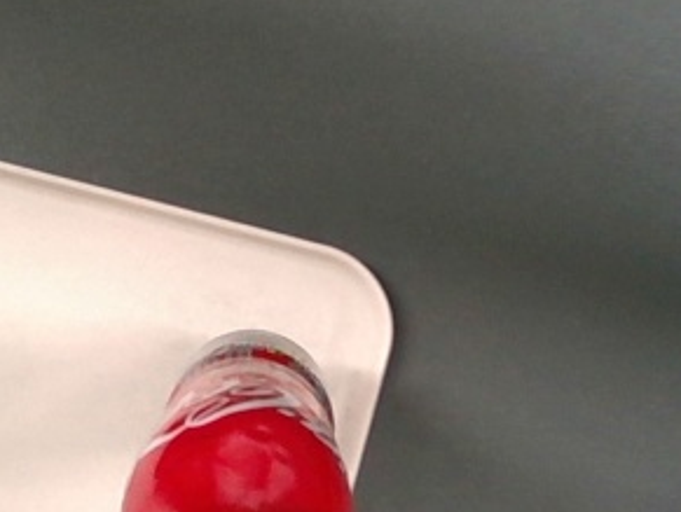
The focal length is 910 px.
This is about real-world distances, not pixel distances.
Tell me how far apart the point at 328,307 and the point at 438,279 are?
0.046 m

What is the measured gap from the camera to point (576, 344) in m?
0.369

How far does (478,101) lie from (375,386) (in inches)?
4.78

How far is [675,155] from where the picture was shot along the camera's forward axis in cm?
37.2

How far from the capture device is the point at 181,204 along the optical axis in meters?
0.362

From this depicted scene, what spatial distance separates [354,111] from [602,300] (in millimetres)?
125

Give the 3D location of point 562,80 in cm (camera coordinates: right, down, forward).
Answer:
(8.8, -7.0, 37.0)

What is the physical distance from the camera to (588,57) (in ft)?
1.217

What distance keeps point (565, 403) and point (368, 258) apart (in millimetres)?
98

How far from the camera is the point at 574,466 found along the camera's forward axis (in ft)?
1.209

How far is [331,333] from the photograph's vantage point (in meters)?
0.363

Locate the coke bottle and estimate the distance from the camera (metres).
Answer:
(235,478), 0.165 metres

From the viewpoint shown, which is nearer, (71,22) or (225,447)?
(225,447)

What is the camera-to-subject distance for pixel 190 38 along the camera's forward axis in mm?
363

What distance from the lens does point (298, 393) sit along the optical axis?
21.2cm

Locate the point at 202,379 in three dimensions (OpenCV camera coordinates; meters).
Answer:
(-0.033, 0.030, 0.214)

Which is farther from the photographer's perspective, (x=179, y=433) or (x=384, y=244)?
(x=384, y=244)
